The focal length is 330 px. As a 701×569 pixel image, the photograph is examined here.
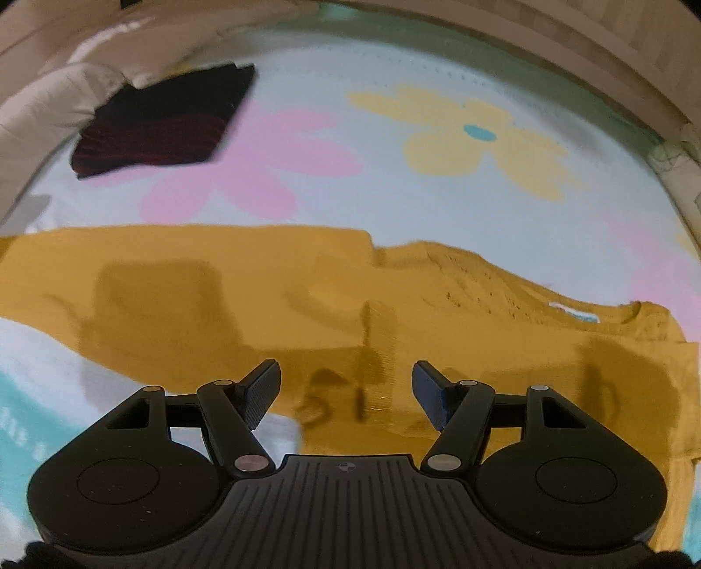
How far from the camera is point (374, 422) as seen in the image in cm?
16.0

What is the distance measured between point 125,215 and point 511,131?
463 mm

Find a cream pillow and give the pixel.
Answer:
[39, 105]

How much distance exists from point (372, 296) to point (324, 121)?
0.224 m

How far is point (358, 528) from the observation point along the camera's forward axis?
4.5cm

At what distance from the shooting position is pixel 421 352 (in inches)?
7.23

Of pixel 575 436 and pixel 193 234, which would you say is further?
pixel 193 234

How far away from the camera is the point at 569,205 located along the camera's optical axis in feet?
0.990

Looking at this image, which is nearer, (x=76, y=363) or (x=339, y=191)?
(x=76, y=363)

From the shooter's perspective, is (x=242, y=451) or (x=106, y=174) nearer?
(x=242, y=451)

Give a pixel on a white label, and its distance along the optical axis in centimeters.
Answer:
[574,313], 21.8 centimeters

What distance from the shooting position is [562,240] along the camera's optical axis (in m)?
0.268

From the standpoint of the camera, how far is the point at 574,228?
11.07 inches

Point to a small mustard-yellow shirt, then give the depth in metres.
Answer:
(271, 297), 0.193 metres

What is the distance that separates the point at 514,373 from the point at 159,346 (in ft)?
0.706

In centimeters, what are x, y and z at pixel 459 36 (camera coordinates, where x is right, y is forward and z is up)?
(28.8, 61.4, 66.6)

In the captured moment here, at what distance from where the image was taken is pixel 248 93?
339mm

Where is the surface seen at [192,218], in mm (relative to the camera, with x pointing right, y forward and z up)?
(-119, 226, 58)

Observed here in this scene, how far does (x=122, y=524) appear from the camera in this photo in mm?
36

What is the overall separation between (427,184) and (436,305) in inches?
5.31
